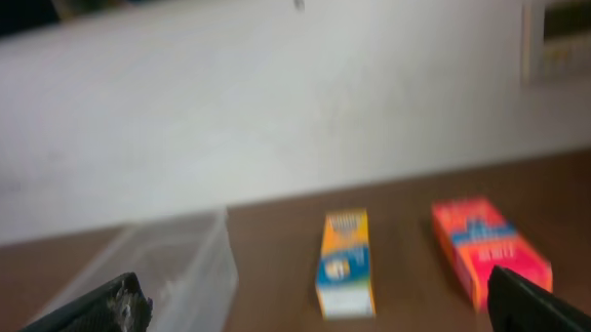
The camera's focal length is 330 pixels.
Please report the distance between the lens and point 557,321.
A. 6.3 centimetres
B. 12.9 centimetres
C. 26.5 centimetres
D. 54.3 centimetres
A

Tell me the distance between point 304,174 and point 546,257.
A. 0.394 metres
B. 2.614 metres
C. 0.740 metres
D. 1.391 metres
A

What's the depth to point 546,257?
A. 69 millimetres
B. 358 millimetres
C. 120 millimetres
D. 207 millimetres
B

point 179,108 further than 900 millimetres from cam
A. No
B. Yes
A

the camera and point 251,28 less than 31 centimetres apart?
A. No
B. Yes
A

